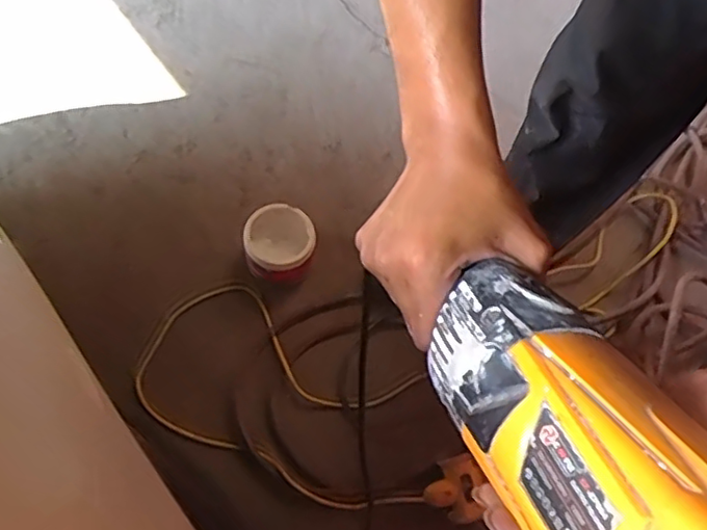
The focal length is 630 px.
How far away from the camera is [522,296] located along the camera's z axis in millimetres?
296

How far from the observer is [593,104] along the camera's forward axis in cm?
61.9

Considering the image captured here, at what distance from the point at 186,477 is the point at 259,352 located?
0.203 meters

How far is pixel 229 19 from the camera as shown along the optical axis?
3.933 feet

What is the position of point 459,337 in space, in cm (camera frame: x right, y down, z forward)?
(4.9, 3.4, 29.7)

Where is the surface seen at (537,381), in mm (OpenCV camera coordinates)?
(73, 47, 254)

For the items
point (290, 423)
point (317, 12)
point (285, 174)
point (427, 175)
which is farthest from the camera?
point (317, 12)

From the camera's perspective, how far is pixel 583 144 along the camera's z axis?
27.61 inches

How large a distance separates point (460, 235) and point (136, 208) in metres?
0.792

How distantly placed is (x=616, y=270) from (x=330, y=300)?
47.3cm

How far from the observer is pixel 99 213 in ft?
3.258

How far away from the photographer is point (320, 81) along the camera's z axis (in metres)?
1.166

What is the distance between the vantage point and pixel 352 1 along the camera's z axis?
1.248 meters

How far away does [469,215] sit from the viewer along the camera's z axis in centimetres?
33.4

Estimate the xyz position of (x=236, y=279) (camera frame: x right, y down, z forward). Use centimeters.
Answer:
(-18.2, 2.2, 97.4)

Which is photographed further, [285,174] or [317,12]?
[317,12]

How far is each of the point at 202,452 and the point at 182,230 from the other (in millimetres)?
364

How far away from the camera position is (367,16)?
123.3 centimetres

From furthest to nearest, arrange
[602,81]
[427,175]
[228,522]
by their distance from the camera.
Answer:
[228,522], [602,81], [427,175]

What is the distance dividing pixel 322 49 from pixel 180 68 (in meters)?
0.269

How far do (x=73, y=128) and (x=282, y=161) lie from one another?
0.370 meters

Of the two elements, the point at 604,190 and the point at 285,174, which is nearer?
the point at 604,190
